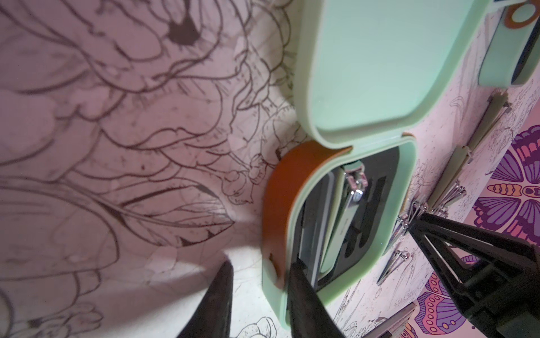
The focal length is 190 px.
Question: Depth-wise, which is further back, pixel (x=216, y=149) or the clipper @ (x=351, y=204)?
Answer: the clipper @ (x=351, y=204)

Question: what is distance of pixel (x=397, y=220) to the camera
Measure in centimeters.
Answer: about 19.8 cm

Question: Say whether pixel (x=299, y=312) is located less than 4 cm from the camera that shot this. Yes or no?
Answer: no

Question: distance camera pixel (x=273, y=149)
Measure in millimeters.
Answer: about 85 mm

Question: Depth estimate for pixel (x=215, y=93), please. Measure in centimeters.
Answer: about 6.4 cm

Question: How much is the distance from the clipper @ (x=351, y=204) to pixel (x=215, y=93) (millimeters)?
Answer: about 86 mm

